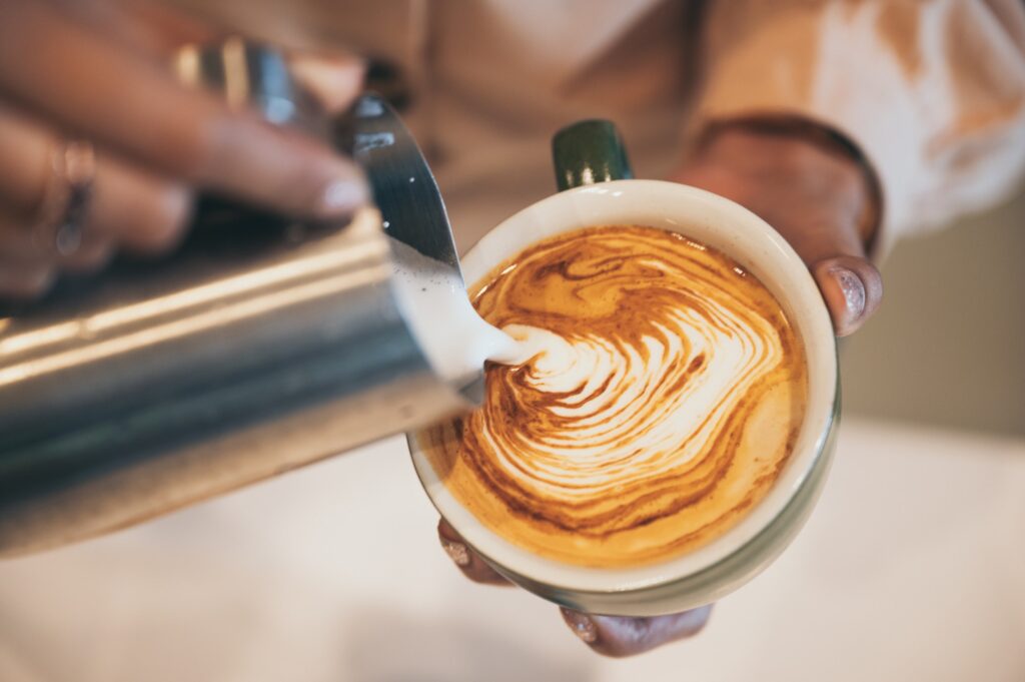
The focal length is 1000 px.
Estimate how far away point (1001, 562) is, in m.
0.31
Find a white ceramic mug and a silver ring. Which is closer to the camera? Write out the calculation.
White ceramic mug: at (803, 313), depth ≈ 24.7 cm
Silver ring: at (67, 199), depth ≈ 17.2 cm
Depths: 17.2 < 24.7
Closer: silver ring
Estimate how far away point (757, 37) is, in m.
0.33
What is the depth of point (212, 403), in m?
0.18
